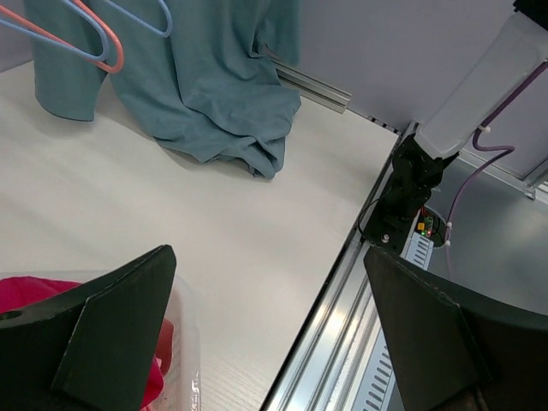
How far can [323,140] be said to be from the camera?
2.290ft

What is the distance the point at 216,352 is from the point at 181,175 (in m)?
0.292

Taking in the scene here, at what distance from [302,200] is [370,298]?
196 millimetres

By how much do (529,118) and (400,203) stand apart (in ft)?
1.293

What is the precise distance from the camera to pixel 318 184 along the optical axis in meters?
0.617

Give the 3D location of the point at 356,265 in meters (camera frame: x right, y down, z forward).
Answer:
(0.128, 0.090, 0.524)

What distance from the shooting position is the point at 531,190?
0.745m

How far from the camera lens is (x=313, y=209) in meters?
0.578

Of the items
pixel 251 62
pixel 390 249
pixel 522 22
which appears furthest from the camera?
pixel 251 62

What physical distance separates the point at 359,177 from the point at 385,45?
311 mm

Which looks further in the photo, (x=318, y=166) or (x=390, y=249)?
(x=318, y=166)

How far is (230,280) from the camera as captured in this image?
0.467m

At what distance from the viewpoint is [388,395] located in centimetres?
41.7

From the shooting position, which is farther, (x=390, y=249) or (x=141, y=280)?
(x=390, y=249)

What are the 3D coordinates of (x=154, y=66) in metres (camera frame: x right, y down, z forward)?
(-0.206, -0.243, 0.565)

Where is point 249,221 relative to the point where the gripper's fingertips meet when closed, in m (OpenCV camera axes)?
(-0.039, 0.001, 0.385)

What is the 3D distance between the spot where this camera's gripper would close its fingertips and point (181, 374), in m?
0.210

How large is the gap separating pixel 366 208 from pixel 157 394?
472 mm

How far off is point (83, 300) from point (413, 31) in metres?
0.783

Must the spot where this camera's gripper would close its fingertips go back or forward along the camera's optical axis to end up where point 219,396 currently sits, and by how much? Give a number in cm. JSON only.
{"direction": "forward", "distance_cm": 22.8}

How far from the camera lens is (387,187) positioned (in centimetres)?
63.4

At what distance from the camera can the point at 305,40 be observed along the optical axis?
2.596 feet

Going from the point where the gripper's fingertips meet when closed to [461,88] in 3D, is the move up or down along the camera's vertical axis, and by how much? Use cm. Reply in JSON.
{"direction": "up", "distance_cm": 16.8}

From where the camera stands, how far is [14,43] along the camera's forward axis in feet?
2.107

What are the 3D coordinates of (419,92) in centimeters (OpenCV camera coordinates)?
(32.9, -26.5, 75.4)

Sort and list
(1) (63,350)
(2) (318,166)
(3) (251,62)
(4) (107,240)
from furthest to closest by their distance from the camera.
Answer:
(3) (251,62) > (2) (318,166) > (4) (107,240) > (1) (63,350)

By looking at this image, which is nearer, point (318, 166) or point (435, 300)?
point (435, 300)
